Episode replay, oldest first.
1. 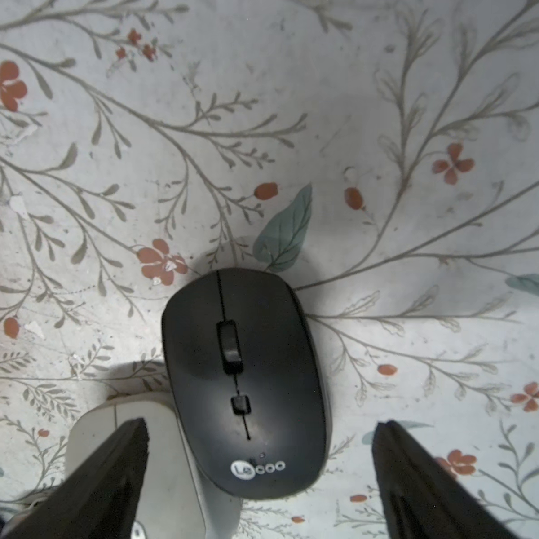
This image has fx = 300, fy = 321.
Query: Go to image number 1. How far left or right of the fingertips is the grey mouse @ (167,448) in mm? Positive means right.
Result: -43
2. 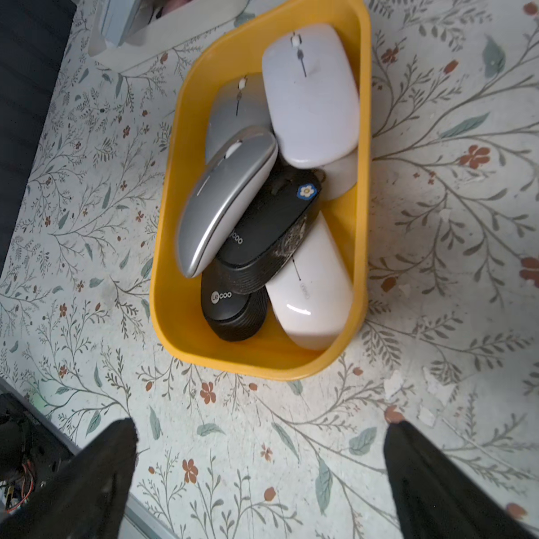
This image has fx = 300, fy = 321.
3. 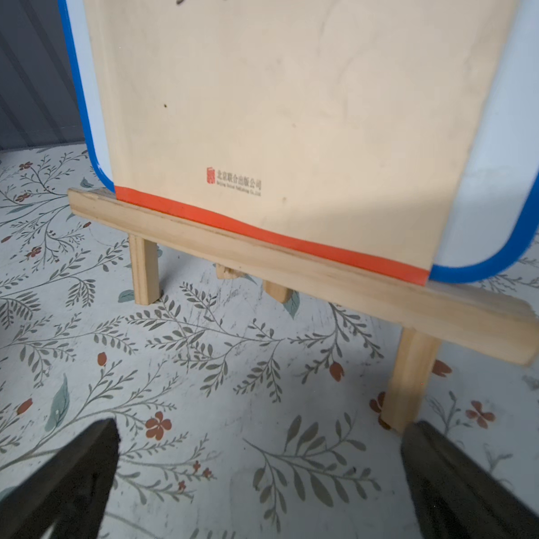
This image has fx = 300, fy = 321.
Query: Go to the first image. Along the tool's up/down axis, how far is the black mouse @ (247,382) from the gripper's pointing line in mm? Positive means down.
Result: -2
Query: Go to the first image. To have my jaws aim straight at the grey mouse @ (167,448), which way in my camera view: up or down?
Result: down
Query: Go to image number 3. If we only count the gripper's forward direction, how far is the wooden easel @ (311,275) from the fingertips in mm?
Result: 46
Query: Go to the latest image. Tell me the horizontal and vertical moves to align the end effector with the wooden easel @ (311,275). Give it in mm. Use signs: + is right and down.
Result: 18, -29
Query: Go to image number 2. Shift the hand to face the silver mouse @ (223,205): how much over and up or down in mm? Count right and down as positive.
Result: -26, -34
